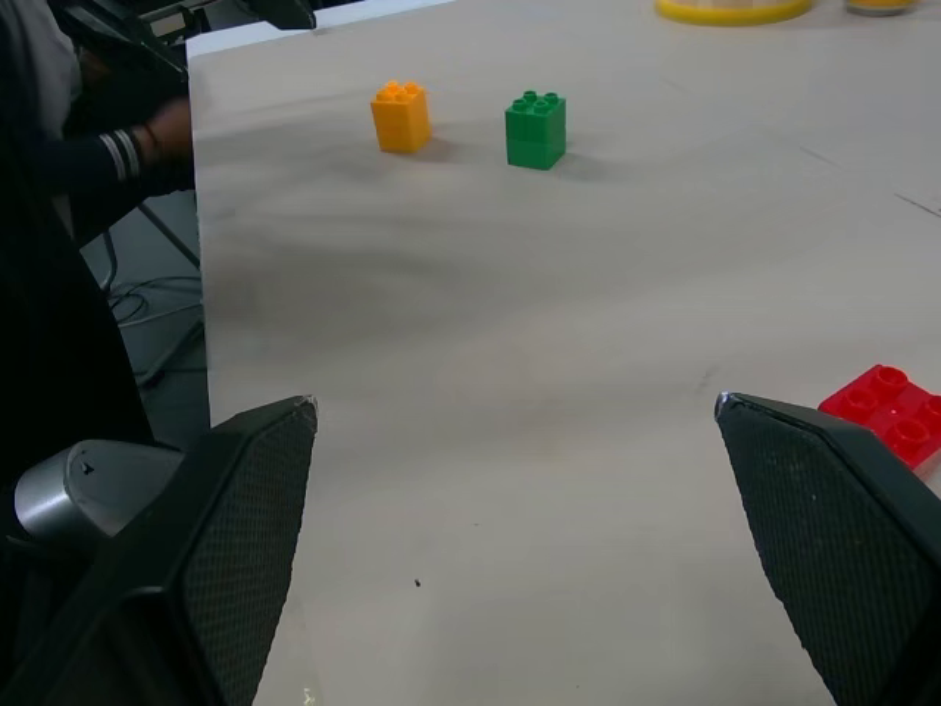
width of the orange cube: 37 mm
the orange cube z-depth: 388 mm
